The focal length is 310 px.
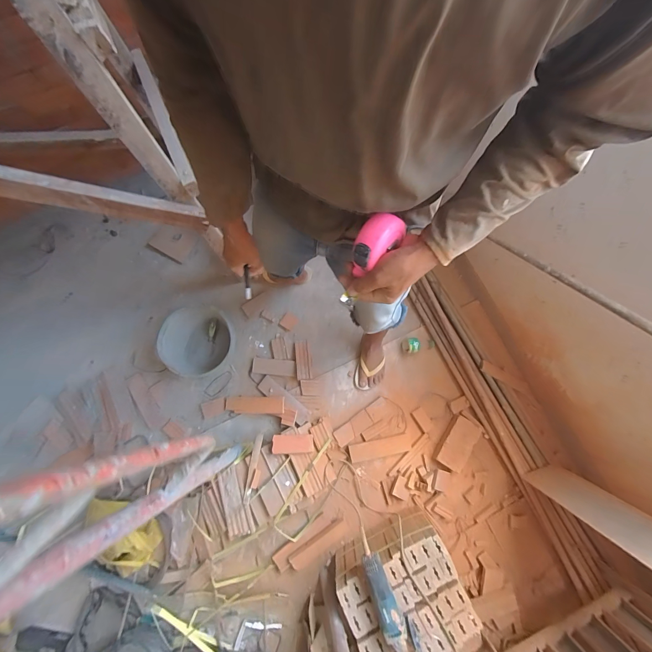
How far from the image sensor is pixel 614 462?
1032mm

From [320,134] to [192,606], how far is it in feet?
4.554

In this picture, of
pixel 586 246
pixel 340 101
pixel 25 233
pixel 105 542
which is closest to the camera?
pixel 340 101

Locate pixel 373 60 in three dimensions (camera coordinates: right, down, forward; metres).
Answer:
(0.030, -0.168, 0.196)

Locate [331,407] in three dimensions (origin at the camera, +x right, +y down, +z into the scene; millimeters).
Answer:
(23, 317, 1214)

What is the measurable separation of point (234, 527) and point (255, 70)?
1.206 m

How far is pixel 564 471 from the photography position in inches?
43.14

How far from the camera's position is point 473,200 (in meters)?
0.361

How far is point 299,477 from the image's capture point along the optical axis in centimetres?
109.2

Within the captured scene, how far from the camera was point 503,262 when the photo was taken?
116.4 cm

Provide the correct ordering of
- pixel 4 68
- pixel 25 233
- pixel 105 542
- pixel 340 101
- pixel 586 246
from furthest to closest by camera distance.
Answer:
pixel 25 233 > pixel 4 68 > pixel 586 246 > pixel 105 542 > pixel 340 101

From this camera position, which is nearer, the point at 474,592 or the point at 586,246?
the point at 586,246

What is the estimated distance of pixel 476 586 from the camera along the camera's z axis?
42.36 inches

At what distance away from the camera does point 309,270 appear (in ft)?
4.365

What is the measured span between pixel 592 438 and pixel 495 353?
0.409 m

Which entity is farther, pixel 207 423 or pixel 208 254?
pixel 208 254

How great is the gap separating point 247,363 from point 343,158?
1.065m

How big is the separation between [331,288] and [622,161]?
916 mm

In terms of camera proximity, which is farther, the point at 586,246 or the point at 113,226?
the point at 113,226

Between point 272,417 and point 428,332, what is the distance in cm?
71.1

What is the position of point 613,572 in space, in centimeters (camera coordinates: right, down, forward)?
(97.2, 83.3, 104.9)

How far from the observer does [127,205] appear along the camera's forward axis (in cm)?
77.3

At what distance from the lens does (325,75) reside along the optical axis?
21.9cm
